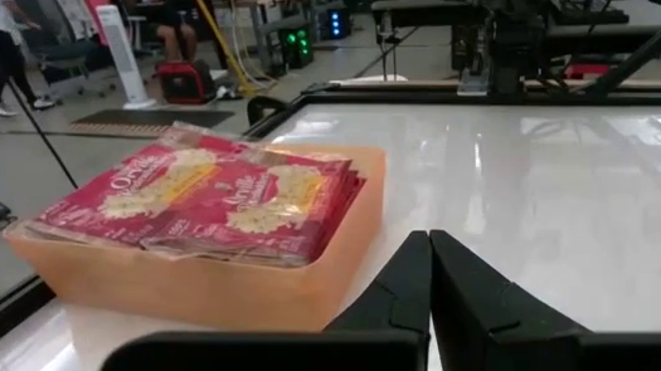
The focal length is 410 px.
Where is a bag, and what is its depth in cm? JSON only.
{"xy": [185, 79], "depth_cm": 388.6}
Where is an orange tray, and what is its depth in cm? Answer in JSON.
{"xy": [222, 294], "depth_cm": 26.5}
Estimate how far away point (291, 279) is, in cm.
24.2
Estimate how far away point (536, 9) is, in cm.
48.5
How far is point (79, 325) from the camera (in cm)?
30.2
